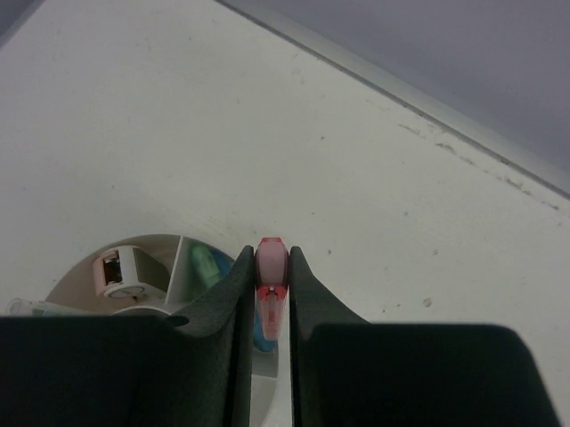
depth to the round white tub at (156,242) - 21.7 cm.
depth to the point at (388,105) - 34.8 cm.
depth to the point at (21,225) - 30.1 cm.
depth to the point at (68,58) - 33.7 cm.
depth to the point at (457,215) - 32.7 cm.
